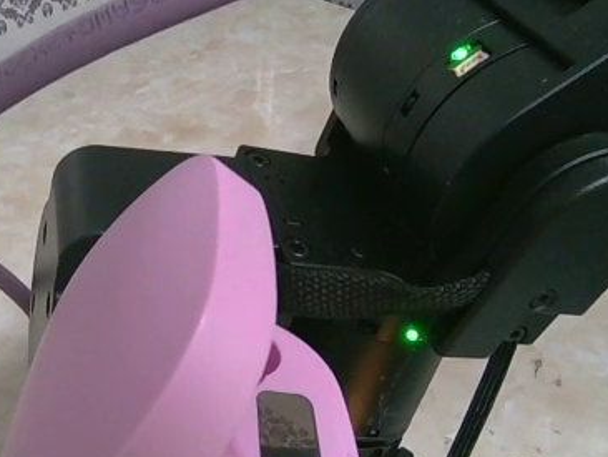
- estimated depth of the spot at (x=156, y=155): 16.6 centimetres
- relative depth the spot at (x=231, y=147) wrt the spot at (x=573, y=50): 45.9 centimetres
- the spot at (x=544, y=240) camera distance: 13.9 centimetres
- measured depth of the spot at (x=27, y=451): 6.8 centimetres
- distance camera to the spot at (x=504, y=142): 13.7 centimetres
- depth to the spot at (x=67, y=394): 6.9 centimetres
